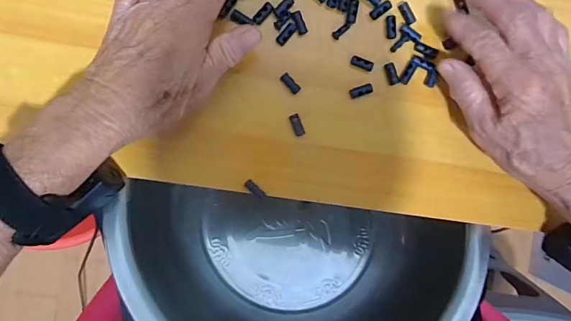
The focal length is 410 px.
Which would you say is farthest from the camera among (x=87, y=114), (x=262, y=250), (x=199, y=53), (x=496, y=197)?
(x=262, y=250)

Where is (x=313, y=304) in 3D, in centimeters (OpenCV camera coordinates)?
(2.9, 14.8, 42.5)

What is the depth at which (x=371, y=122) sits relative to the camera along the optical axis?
13.64 inches

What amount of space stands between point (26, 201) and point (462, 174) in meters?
0.32

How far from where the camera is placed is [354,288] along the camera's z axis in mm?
429

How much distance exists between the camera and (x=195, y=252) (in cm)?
42.2

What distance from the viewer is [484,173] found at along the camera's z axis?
1.158 feet

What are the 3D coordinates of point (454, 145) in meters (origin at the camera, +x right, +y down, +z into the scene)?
(0.144, -0.013, 0.352)

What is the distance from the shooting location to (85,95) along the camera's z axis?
0.854 ft

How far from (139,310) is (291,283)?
6.68 inches

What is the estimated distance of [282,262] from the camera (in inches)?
17.30

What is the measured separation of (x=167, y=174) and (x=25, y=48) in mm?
146

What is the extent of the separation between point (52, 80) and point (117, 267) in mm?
154

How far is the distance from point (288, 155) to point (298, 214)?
0.14m

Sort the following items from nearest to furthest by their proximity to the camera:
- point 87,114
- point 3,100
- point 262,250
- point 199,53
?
point 87,114 < point 199,53 < point 3,100 < point 262,250

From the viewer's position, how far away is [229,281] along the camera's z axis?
419 millimetres

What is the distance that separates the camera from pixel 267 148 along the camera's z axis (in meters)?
0.34

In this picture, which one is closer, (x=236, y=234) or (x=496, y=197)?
(x=496, y=197)

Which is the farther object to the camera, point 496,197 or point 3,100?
point 496,197

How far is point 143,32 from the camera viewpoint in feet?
0.91

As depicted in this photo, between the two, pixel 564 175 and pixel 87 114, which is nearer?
pixel 87 114

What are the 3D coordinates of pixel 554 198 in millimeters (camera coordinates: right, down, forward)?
(196, 28, 301)

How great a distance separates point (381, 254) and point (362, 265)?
2.5 centimetres
